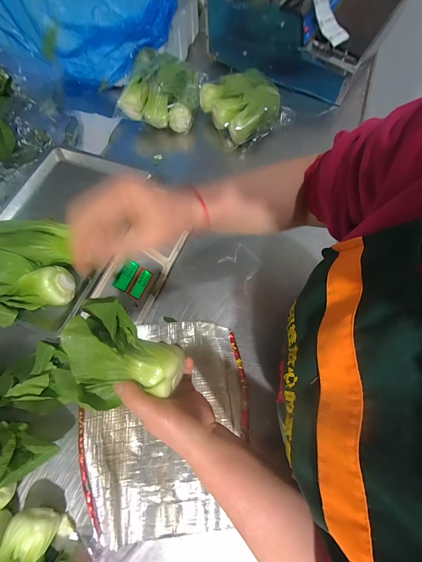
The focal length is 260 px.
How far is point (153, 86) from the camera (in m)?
0.62
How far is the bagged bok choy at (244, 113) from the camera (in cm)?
66.5
